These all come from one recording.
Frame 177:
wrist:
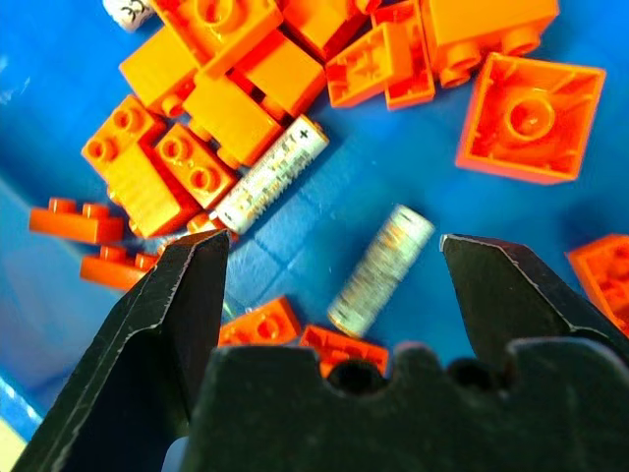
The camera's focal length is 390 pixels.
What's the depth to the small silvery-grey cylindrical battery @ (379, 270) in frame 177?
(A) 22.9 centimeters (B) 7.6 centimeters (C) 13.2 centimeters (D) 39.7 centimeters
(C)
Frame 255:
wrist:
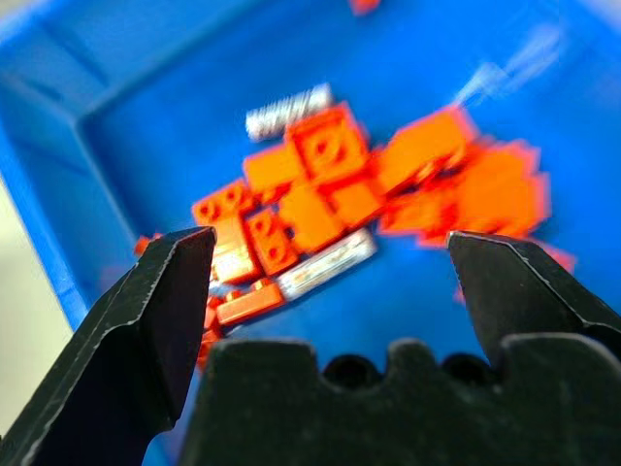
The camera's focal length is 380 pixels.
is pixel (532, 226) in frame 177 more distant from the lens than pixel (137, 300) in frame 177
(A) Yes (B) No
(A)
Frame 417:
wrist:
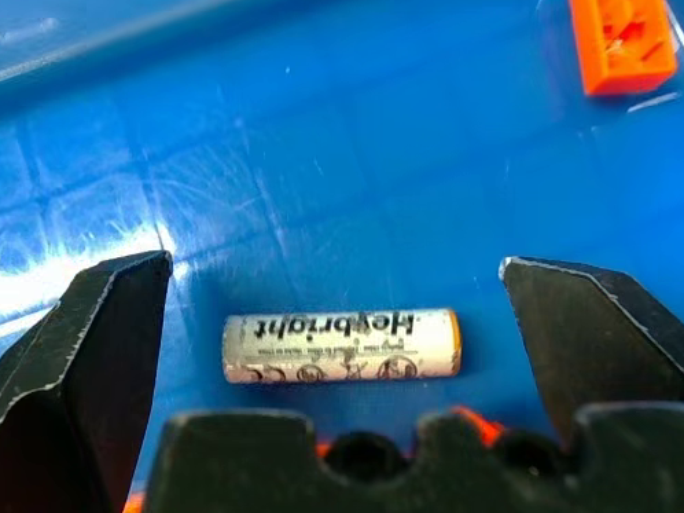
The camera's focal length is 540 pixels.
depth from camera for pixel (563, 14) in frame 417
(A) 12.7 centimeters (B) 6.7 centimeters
(A)
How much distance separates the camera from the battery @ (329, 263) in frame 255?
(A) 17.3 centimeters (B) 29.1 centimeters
(A)
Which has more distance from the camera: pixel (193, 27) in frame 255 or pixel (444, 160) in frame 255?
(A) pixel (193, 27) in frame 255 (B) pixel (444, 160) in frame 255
(A)
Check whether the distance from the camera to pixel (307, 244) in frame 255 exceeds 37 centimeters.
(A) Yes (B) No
(B)
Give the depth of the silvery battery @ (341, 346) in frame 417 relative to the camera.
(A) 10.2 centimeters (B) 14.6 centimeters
(A)
